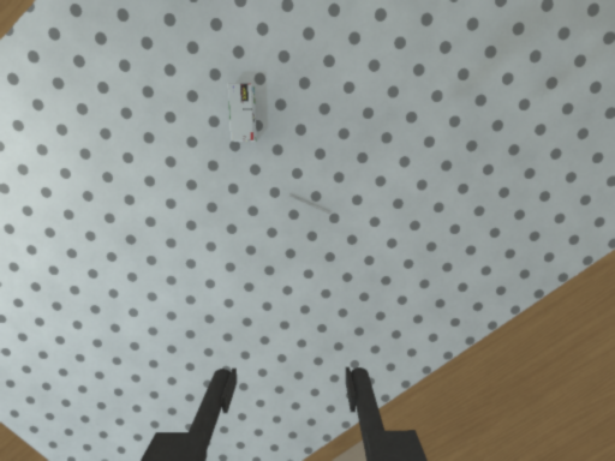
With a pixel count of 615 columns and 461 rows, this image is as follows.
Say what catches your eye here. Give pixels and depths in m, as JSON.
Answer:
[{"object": "box", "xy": [242, 112], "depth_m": 0.362}]

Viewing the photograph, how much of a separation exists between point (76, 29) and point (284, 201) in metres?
0.307

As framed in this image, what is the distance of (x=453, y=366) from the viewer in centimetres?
135.8

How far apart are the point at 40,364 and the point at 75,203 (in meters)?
0.252

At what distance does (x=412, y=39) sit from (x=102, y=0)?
354 millimetres

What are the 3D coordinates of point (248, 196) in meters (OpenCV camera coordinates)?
(-0.076, -0.044, 0.408)

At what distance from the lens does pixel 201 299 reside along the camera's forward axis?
44.0 cm

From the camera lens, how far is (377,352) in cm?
45.8

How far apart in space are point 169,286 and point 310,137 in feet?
0.900

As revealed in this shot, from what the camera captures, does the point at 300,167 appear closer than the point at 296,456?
Yes

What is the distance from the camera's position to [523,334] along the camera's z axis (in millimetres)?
1323

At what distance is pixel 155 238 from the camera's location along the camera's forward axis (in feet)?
1.380

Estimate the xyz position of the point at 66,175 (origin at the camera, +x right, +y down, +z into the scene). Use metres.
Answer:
(-0.304, -0.069, 0.403)

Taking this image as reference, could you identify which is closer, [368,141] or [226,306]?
[368,141]

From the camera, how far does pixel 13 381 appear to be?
1.543 feet

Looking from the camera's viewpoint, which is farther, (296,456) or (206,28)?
(296,456)

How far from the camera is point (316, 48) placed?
369 millimetres

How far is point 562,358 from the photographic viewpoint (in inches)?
53.08
